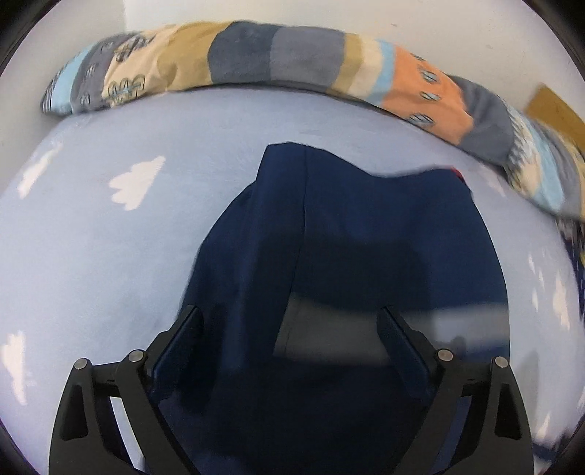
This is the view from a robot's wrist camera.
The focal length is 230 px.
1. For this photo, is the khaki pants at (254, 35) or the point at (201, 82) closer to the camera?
I can't spot any khaki pants.
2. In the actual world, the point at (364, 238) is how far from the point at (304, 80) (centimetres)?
approx. 32.2 cm
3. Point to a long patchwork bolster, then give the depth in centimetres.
(292, 61), 27.2 cm
